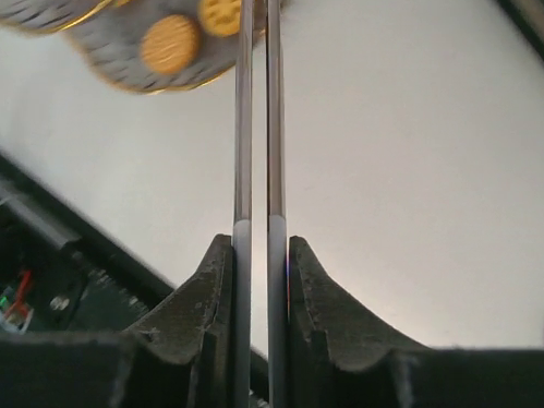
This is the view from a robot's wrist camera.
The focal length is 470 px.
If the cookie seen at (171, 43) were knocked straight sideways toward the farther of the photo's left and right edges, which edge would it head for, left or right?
Right.
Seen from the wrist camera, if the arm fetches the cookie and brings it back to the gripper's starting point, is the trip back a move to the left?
No.
